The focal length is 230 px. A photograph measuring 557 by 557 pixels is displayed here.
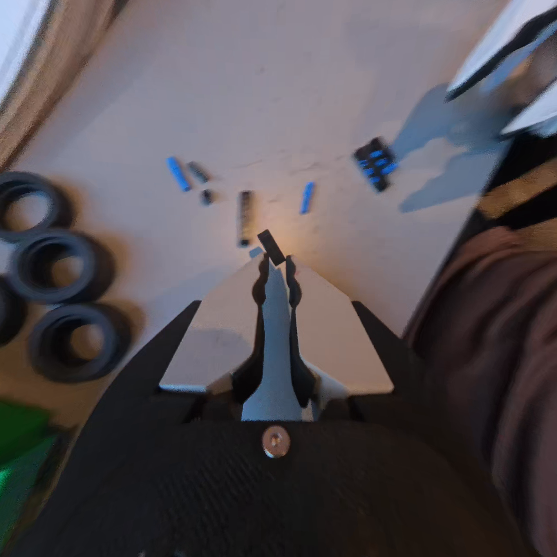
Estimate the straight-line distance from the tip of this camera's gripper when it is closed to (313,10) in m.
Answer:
0.214

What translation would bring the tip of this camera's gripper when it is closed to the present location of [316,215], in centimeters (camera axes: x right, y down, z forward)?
(3.0, -3.4, 2.9)

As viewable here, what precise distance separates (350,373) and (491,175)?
254 mm

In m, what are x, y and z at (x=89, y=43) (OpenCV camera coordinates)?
(-0.128, -0.160, 0.159)

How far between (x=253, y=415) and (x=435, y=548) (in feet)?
0.462

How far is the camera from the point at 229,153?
17.4 centimetres

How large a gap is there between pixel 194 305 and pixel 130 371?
0.031 metres

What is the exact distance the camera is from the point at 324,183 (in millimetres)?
184

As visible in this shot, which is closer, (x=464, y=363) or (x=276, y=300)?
(x=276, y=300)

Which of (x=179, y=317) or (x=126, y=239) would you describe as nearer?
(x=179, y=317)

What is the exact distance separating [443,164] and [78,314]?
291 millimetres

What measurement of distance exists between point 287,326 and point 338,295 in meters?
0.081

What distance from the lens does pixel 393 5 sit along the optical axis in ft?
0.681

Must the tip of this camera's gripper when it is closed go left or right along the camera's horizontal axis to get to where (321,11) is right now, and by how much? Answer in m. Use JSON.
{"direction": "right", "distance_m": 0.037}

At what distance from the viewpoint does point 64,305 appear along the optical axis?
0.419 feet

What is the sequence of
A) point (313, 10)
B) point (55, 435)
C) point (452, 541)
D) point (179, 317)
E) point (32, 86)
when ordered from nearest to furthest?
point (452, 541) → point (179, 317) → point (55, 435) → point (32, 86) → point (313, 10)

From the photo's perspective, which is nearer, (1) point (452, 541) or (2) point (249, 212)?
(1) point (452, 541)

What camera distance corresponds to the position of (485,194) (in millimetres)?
1038

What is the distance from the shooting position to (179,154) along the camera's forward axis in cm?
16.8

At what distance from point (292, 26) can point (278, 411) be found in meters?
0.299

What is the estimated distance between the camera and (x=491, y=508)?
1.74 inches

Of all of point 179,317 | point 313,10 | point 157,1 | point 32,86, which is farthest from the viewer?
point 313,10

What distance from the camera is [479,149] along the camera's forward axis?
0.211 m

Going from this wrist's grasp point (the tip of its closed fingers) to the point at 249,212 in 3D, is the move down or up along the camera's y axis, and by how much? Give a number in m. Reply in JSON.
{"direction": "up", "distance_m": 0.032}

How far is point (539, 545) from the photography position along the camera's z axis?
0.150 metres

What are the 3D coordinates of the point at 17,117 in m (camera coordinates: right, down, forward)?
(-0.159, -0.097, 0.142)

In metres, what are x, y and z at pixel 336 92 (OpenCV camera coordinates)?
(0.048, -0.153, 0.192)
